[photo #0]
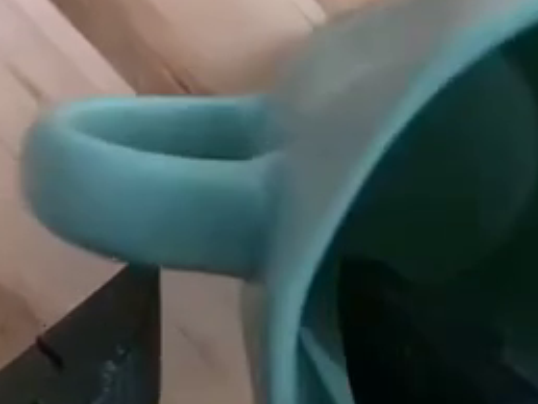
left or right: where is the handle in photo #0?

Left.

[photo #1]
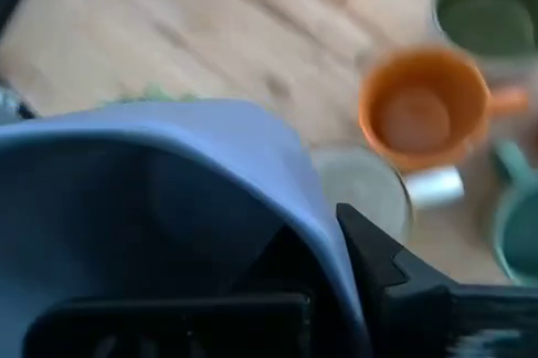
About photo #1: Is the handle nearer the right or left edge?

Right.

